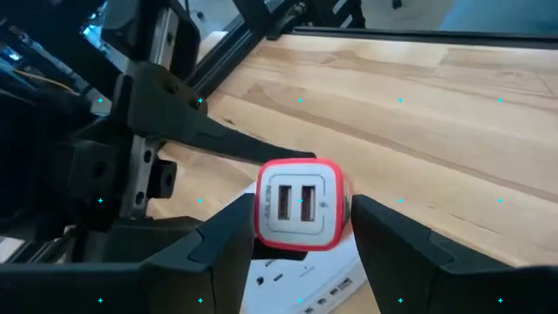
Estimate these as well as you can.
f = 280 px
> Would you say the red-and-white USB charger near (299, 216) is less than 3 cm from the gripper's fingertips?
yes
